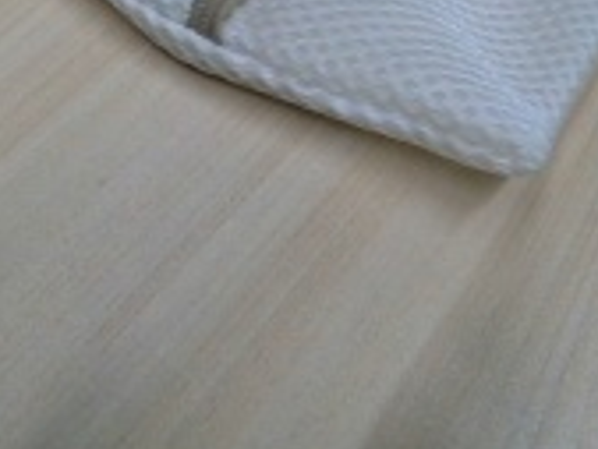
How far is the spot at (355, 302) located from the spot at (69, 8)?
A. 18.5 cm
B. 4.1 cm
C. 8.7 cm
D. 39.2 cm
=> C.
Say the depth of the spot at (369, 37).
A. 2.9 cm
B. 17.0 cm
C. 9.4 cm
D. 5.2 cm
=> B.
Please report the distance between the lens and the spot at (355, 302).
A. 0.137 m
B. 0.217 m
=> A.
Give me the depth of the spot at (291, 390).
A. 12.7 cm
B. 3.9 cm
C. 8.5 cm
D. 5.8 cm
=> A.
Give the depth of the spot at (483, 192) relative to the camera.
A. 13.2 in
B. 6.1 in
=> B.
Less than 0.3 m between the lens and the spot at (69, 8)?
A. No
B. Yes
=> B.
